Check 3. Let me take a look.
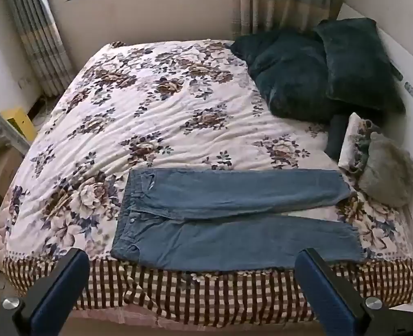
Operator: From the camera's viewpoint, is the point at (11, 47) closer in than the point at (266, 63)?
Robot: No.
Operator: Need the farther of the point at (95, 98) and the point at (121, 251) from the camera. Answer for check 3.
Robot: point at (95, 98)
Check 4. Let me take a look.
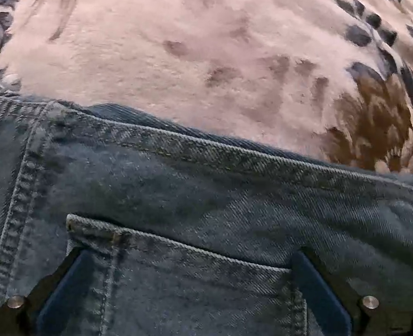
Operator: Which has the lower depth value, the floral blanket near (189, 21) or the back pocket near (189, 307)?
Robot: back pocket
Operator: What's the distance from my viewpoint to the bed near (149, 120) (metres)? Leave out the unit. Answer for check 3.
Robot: 1.2
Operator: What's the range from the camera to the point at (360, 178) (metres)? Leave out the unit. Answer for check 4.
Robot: 0.1
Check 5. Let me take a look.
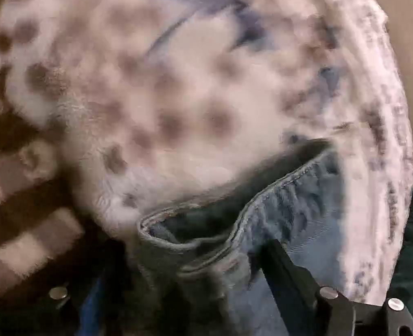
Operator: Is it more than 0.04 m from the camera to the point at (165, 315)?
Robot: Yes.
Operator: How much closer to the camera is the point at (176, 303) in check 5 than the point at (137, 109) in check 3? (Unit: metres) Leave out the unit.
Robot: 1.2
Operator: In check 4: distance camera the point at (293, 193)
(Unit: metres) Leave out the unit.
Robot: 0.1
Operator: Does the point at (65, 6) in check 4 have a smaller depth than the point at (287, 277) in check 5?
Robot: No.
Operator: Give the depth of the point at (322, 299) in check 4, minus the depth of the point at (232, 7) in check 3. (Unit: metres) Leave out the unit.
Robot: -1.6
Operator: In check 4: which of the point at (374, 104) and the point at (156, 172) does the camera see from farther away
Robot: point at (374, 104)
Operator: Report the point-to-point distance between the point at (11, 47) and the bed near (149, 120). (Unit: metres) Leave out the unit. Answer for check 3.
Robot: 1.9
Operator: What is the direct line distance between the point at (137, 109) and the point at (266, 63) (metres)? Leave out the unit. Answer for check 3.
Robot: 0.8
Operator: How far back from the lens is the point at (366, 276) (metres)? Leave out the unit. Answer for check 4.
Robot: 0.1
